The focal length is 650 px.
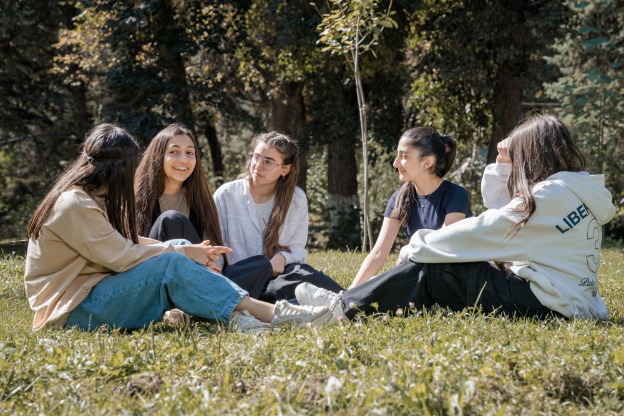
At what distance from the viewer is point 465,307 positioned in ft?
12.3

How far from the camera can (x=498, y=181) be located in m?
4.44

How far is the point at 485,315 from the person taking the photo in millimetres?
3668

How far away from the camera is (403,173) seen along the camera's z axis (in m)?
4.64

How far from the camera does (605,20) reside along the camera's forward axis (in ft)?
44.8

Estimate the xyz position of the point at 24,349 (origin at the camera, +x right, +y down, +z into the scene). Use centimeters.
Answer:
(-138, 68, 312)

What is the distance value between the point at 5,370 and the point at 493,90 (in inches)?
451

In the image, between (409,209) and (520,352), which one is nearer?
(520,352)

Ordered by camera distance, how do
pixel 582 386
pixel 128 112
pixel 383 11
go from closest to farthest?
1. pixel 582 386
2. pixel 383 11
3. pixel 128 112

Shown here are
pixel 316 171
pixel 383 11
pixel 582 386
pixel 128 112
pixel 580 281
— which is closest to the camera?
pixel 582 386

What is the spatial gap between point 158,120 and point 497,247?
399 inches

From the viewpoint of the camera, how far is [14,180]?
2072cm

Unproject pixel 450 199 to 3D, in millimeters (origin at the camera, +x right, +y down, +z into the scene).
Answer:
(963, -61, 4531)

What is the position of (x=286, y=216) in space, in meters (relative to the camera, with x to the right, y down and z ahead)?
(-0.20, 0.06, 5.03)

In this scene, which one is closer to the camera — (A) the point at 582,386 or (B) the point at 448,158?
(A) the point at 582,386

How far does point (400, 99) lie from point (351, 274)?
7729 mm

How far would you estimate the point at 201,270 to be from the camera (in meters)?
3.75

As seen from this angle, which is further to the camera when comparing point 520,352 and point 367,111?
point 367,111

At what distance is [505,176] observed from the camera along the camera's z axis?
4387mm

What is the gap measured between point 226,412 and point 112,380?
665 millimetres

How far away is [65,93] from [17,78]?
1.47 metres

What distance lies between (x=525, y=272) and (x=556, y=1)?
8.96 metres

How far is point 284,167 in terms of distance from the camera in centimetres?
505
